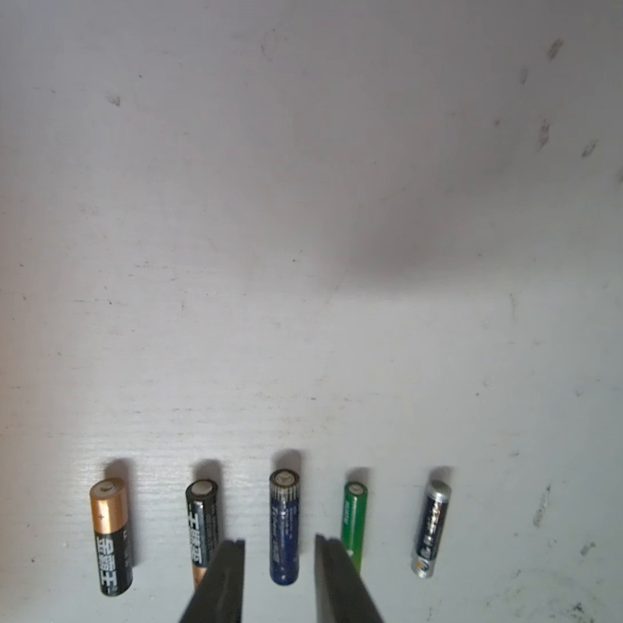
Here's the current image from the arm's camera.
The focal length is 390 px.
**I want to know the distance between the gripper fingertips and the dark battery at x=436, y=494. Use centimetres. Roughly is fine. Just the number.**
10

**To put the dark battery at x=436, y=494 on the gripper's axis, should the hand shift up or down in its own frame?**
down

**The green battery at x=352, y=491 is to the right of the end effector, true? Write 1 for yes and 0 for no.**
1

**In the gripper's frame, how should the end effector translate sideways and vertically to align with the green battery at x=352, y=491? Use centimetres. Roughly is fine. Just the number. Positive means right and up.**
(3, -4)

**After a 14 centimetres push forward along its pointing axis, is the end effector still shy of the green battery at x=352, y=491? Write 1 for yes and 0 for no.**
0

